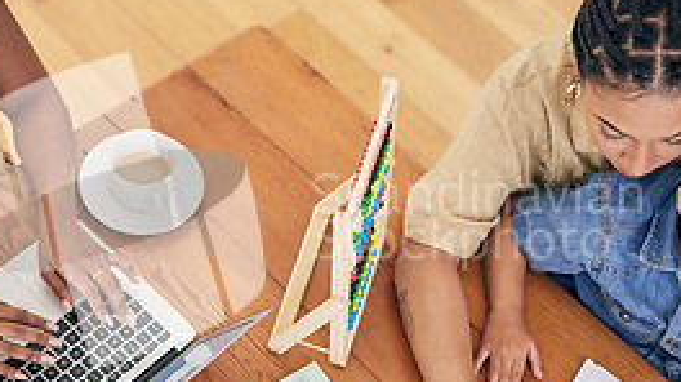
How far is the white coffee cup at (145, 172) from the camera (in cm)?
139.5
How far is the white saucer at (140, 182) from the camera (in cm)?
138.7
